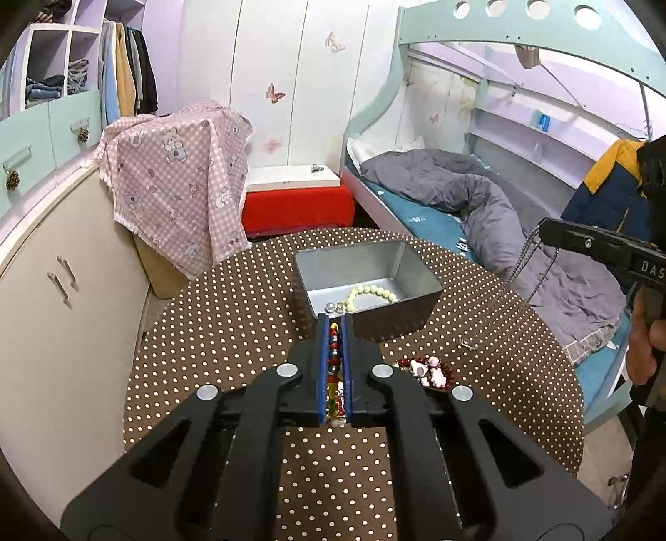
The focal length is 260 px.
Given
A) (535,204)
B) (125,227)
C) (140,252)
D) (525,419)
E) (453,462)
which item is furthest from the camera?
(535,204)

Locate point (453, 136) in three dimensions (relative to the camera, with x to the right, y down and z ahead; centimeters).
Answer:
(100.7, -102.3, 183.6)

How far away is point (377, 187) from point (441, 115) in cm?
101.1

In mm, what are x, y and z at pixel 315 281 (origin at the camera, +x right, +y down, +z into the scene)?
(-23, 30, 309)

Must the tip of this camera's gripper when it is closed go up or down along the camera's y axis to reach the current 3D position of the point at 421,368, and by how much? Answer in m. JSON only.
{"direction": "down", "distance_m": 0.080}

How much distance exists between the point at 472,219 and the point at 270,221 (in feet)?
3.549

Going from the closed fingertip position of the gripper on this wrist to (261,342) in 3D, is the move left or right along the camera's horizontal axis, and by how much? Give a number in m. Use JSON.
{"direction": "left", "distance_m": 0.077}

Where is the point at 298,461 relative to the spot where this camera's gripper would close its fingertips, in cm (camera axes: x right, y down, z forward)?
(-3.0, 13.3, 3.0)

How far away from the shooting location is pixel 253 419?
0.056 meters

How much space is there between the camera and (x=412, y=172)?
4.516 feet

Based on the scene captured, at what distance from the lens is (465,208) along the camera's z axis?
115.7cm

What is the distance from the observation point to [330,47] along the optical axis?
1.208m

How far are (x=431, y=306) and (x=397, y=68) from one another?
1778mm

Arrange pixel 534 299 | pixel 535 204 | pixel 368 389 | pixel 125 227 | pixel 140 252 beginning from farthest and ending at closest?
pixel 535 204 → pixel 140 252 → pixel 125 227 → pixel 534 299 → pixel 368 389

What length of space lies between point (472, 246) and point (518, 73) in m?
1.602

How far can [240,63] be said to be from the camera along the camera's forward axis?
1.121 meters

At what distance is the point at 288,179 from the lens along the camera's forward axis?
1439 mm

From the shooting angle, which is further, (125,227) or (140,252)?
(140,252)

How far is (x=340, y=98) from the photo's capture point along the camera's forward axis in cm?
144.8

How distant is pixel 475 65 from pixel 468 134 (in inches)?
25.47

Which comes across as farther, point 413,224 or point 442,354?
point 413,224

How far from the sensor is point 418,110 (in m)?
1.629

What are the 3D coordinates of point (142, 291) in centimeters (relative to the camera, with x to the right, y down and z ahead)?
(-91.0, 16.0, 96.0)

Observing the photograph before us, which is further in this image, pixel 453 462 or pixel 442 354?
pixel 442 354

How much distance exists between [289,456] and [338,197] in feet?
4.757

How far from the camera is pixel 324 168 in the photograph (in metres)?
1.627

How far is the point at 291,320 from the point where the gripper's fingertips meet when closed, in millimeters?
164
